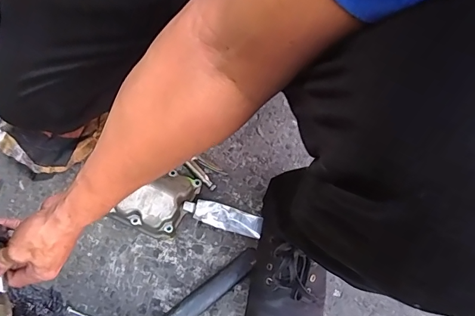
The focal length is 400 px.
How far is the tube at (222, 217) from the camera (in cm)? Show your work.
Opposite edges: (183, 204), (261, 230)
Actual span ≈ 12.9 cm
Span in the image = sqrt((261 - 183)^2 + (230 - 204)^2) = 82 px
Depth = focal length * actual span / span in the image = 400 * 12.9 / 82 = 62.9 cm
